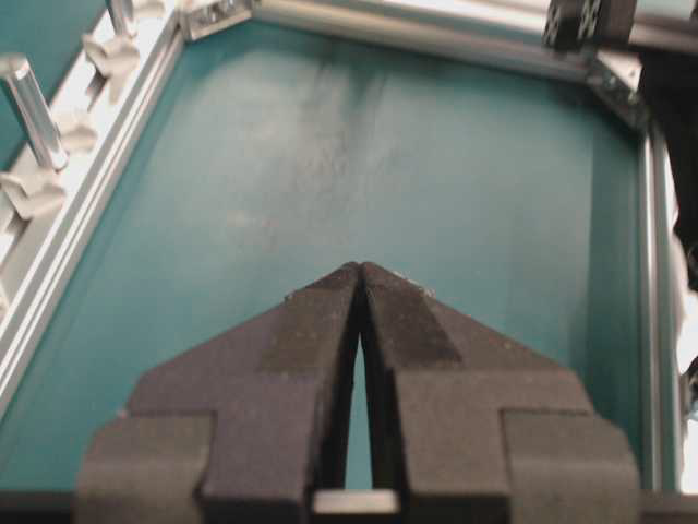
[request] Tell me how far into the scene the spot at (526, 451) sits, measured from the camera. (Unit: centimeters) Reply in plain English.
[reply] The depth at the spot at (526, 451) is 6.8 cm.
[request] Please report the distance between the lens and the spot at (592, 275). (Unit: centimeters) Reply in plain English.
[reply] The estimated depth of the spot at (592, 275) from the camera is 30.8 cm.
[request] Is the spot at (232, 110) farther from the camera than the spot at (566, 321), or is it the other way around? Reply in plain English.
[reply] Checking the spot at (232, 110) against the spot at (566, 321), the farther from the camera turns out to be the spot at (232, 110).
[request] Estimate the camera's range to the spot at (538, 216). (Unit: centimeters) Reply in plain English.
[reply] Seen from the camera, the spot at (538, 216) lies at a depth of 32.3 cm.
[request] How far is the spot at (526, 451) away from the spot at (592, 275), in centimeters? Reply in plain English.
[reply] The segment joining the spot at (526, 451) and the spot at (592, 275) has a length of 25.8 cm.
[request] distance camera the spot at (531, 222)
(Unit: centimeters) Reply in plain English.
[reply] The range from the camera to the spot at (531, 222) is 32.1 cm.
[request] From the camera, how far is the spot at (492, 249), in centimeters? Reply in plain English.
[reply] The camera is separated from the spot at (492, 249) by 31.2 cm.
